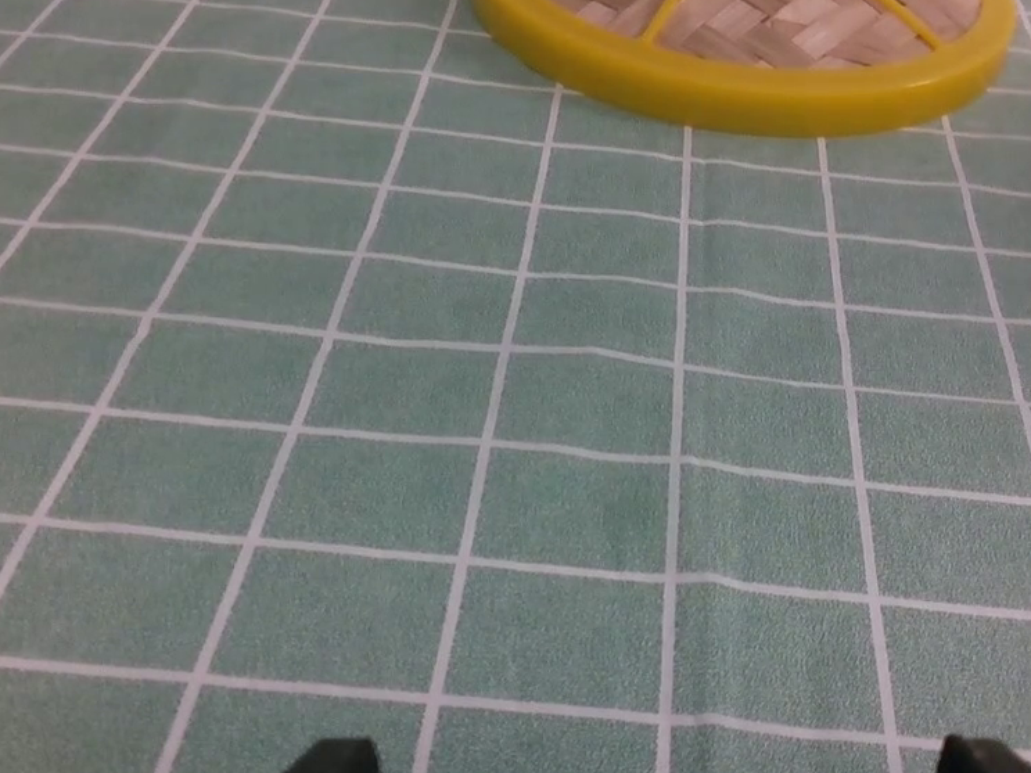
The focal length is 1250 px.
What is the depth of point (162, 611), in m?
0.277
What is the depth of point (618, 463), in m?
0.323
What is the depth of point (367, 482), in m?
0.311
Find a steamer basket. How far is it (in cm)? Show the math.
Pixel: (751, 58)
Endpoints: (523, 60), (1003, 60)
Size in the image = 1003 − 523 = 480 px
Physical size ≈ 18.4 cm
Depth = focal length × physical size / size in the image = 1250 × 18.4 / 480 = 47.9 cm
